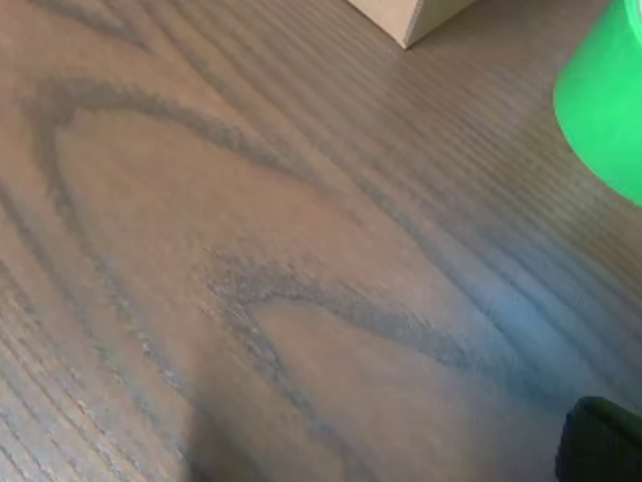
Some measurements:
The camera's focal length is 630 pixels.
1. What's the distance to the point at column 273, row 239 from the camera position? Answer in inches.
8.1 inches
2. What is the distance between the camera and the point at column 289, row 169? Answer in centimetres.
21.9 centimetres
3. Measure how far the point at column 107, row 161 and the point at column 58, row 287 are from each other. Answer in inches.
1.9 inches
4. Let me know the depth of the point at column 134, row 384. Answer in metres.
0.178 metres
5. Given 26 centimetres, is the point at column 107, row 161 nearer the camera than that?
yes
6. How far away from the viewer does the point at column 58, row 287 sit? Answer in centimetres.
18.7 centimetres
